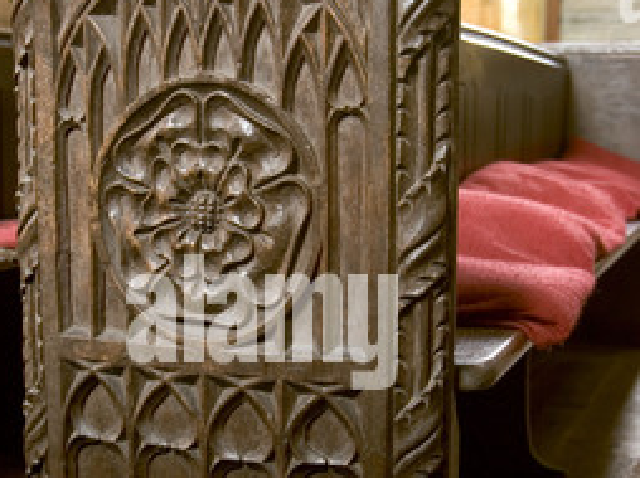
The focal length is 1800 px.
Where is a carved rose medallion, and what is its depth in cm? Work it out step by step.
Pixel: (207, 192)
Opposite edges: (99, 202), (316, 182)
Apparent size = sqrt((316 - 99)**2 + (202 - 182)**2) = 218 px
Actual size ~ 20.0 cm
Depth = focal length * actual size / apparent size = 1800 * 20.0 / 218 = 165.1 cm
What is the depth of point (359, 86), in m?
1.577
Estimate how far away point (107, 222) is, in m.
1.707
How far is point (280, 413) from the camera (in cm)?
165.1
